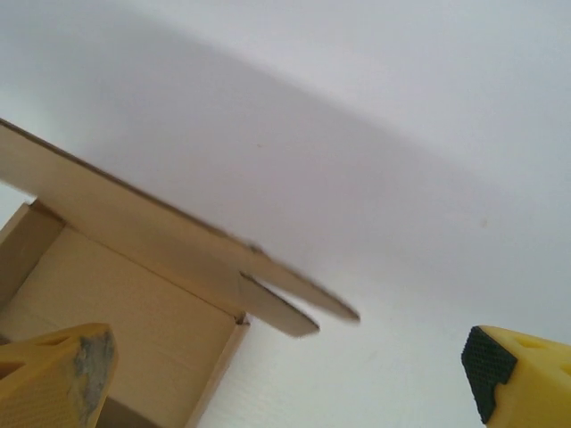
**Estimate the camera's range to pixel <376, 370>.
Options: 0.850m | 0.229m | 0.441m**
0.229m

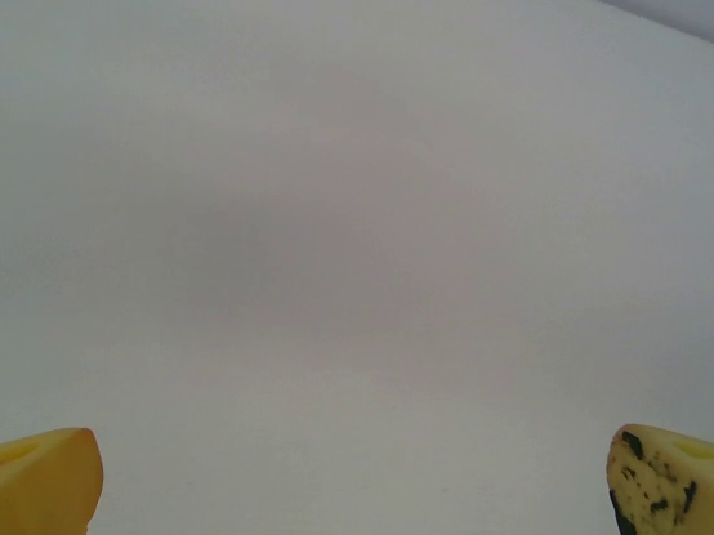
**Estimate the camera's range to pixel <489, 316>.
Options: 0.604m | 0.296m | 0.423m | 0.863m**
0.296m

